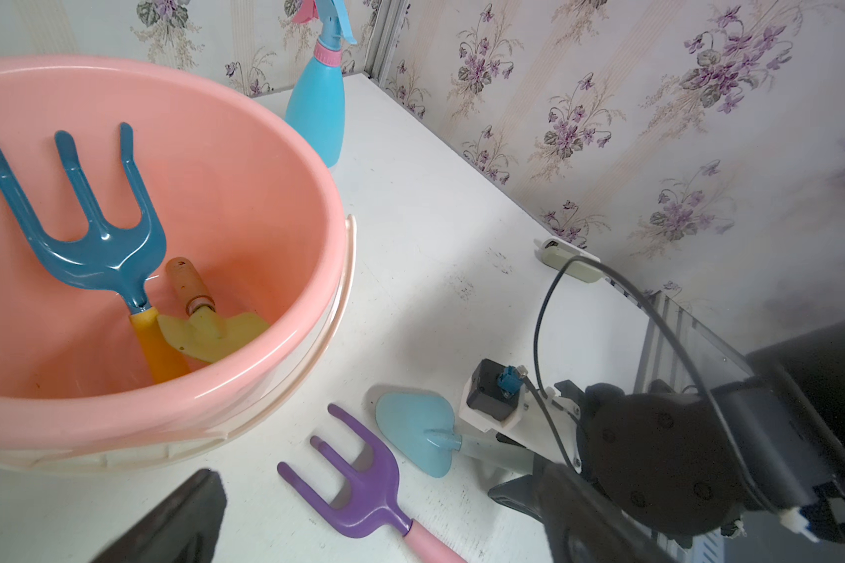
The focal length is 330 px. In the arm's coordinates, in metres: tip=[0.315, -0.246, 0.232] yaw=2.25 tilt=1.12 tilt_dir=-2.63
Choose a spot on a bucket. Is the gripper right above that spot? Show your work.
Bucket: pixel (9, 318)
Where the gripper would land: (296, 527)
Offset right in the picture ≈ -0.190 m
Offset up in the picture ≈ 0.091 m
Picture right, in the arm's axes = (cos(yaw), sin(yaw)) = (cos(2.25), sin(2.25)) = (-0.628, 0.778)
Picture up, in the arm's axes = (-sin(yaw), cos(yaw)) = (-0.778, -0.628)
Move = offset right × picture right + offset up × picture up = -0.190 × (-0.628, 0.778) + 0.091 × (-0.778, -0.628) = (0.049, -0.205) m
Target = tip + move = (0.315, -0.246) + (0.049, -0.205) = (0.364, -0.451) m
Distance to move = √(0.049² + (-0.205)²) = 0.211 m
Lined up (within 0.02 m)? 0.211 ≥ 0.02, so no
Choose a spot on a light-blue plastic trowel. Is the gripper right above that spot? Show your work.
Light-blue plastic trowel: pixel (414, 417)
Where the gripper would land: (296, 527)
Offset right in the picture ≈ 0.104 m
Offset up in the picture ≈ 0.087 m
Picture right, in the arm's axes = (cos(yaw), sin(yaw)) = (cos(2.25), sin(2.25)) = (-0.628, 0.778)
Picture up, in the arm's axes = (-sin(yaw), cos(yaw)) = (-0.778, -0.628)
Move = offset right × picture right + offset up × picture up = 0.104 × (-0.628, 0.778) + 0.087 × (-0.778, -0.628) = (-0.133, 0.026) m
Target = tip + move = (0.315, -0.246) + (-0.133, 0.026) = (0.182, -0.220) m
Distance to move = √((-0.133)² + 0.026²) = 0.136 m
Lined up (within 0.02 m)? 0.136 ≥ 0.02, so no
